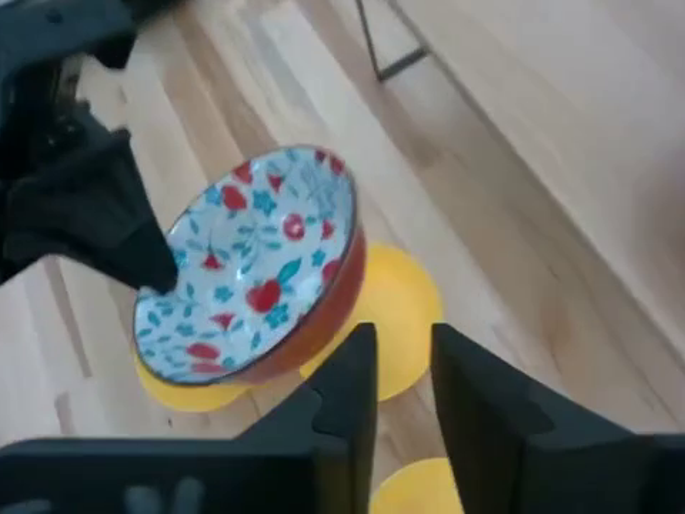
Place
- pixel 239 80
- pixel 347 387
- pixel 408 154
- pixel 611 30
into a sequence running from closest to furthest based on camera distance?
pixel 347 387
pixel 611 30
pixel 408 154
pixel 239 80

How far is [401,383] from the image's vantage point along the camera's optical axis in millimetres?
327

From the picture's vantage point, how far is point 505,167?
40.2 centimetres

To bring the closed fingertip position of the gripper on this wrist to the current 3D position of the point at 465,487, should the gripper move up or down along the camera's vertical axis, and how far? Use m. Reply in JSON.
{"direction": "down", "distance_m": 0.022}

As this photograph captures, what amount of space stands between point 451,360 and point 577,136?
0.207 m

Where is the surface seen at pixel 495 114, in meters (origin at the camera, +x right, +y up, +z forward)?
(0.087, 0.080, 0.259)

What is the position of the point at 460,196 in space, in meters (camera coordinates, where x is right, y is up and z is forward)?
(0.103, 0.053, 0.404)

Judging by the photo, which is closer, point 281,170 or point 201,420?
point 281,170

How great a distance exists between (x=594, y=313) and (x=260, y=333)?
10.59 inches

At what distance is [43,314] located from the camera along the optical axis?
471mm

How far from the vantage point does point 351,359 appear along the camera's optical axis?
8.5 cm

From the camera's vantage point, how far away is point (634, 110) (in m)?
0.240

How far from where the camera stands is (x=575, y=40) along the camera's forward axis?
26.0cm

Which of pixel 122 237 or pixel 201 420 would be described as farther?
pixel 201 420

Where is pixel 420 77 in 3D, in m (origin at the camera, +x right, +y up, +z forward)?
(0.076, 0.174, 0.449)

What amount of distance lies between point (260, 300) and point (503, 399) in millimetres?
179

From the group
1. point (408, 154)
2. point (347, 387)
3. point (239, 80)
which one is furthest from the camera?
point (239, 80)

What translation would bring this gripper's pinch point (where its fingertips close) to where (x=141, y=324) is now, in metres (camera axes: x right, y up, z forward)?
(-0.107, -0.012, 0.107)

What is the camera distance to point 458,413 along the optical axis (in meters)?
0.083

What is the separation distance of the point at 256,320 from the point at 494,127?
0.550ft

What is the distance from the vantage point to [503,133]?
254 mm

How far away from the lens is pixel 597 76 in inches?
9.87

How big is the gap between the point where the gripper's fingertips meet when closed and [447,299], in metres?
0.282

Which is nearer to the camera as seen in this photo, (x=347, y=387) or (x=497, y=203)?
(x=347, y=387)

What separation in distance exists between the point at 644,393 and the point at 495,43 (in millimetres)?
265

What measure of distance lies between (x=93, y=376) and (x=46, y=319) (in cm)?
8.6

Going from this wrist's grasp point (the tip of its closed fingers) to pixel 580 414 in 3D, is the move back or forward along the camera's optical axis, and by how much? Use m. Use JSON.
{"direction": "back", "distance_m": 0.046}
